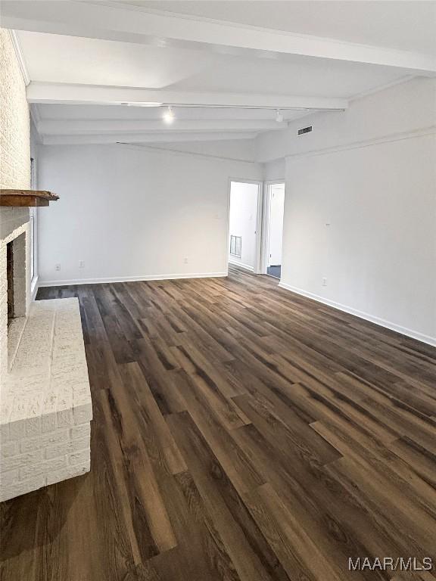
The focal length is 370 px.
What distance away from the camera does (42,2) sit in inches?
82.4

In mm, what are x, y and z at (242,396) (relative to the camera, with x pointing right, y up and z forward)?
(191, -821, 2863)

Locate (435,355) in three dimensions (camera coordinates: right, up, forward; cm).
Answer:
(230, -68, 390)

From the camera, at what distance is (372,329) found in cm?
470

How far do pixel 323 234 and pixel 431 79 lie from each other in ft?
8.05

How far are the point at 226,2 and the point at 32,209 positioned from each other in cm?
433

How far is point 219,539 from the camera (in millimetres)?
1588

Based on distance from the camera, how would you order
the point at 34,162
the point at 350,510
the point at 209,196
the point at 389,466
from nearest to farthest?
the point at 350,510 → the point at 389,466 → the point at 34,162 → the point at 209,196

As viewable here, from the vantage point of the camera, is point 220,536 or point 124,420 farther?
point 124,420

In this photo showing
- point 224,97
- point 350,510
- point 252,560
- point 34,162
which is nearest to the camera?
point 252,560

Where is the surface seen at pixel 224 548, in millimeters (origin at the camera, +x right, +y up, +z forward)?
(27, -1084, 1544)

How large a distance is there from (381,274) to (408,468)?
3206 millimetres

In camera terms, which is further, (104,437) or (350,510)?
(104,437)

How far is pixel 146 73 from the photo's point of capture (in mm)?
3562

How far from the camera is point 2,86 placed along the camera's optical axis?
224 centimetres

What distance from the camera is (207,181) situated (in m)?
7.61

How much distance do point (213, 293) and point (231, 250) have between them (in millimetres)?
3922

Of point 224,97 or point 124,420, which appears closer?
point 124,420

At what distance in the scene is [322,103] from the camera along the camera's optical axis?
16.2 feet

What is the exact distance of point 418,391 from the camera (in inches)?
120

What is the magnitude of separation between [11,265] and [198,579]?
10.00ft

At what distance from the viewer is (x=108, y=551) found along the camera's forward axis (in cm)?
152

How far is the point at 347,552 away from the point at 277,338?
2.74 m
